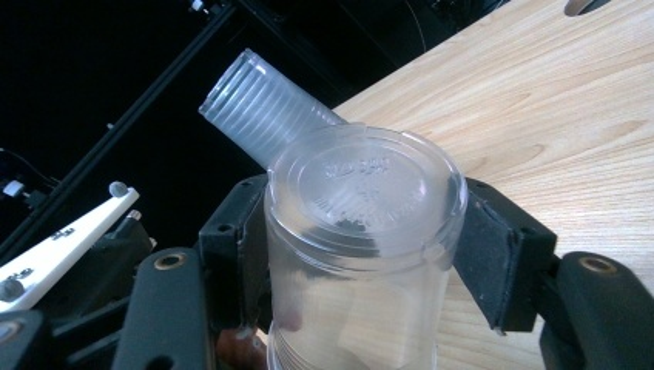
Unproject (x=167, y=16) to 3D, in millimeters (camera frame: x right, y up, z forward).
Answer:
(-544, 576, 1138)

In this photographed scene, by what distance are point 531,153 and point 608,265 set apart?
7.52 inches

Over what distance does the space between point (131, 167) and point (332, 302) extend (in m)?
1.185

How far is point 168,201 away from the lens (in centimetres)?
113.3

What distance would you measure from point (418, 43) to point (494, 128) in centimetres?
138.8

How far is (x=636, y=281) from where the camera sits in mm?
61

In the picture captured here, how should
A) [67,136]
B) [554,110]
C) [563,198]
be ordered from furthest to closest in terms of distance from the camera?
[67,136]
[554,110]
[563,198]

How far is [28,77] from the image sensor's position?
38.58 inches

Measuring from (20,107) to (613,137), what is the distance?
133.4 centimetres

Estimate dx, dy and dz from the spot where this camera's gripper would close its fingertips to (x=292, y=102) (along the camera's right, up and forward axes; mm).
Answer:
(-29, 54, 84)

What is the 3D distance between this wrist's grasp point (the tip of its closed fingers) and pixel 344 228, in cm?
3.7

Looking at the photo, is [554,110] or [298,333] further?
[554,110]

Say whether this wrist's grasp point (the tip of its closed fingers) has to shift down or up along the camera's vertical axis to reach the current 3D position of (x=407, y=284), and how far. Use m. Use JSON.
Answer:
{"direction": "down", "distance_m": 0.017}

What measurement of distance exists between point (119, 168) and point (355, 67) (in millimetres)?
1120

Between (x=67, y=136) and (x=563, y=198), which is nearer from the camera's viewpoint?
(x=563, y=198)

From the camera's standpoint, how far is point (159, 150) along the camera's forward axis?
1.112m

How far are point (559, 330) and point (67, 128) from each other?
1298 mm

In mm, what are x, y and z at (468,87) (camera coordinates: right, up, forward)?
(147, 101, 346)

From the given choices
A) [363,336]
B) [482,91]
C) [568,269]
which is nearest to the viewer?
[568,269]

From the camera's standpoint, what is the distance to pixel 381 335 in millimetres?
86

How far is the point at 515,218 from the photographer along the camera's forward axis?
77 millimetres

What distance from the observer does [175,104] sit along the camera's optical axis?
1.128 metres

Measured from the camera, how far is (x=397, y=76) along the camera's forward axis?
20.62 inches

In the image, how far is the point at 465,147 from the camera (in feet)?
0.953

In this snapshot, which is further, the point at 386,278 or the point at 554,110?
the point at 554,110

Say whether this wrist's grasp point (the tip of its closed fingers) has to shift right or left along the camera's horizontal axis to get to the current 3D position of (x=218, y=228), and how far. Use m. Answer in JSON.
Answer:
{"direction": "left", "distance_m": 0.033}

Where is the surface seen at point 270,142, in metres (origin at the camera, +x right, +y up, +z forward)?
(-0.033, 0.024, 0.196)
